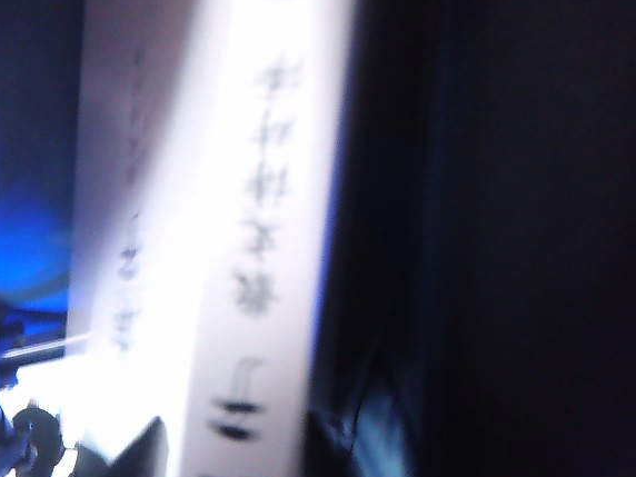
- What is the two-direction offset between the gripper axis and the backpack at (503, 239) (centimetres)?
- 5.6 cm to the right and 2.0 cm up.
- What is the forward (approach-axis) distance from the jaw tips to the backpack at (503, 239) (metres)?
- About 0.033 m.
